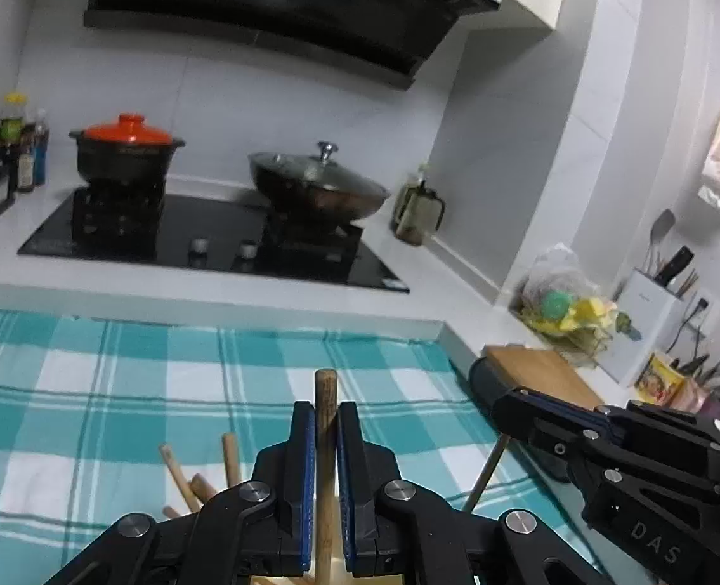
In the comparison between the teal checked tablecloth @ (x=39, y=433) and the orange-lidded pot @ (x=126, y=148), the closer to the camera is the teal checked tablecloth.
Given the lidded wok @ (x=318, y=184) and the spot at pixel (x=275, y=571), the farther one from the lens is the lidded wok @ (x=318, y=184).
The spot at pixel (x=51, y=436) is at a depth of 30 centimetres.
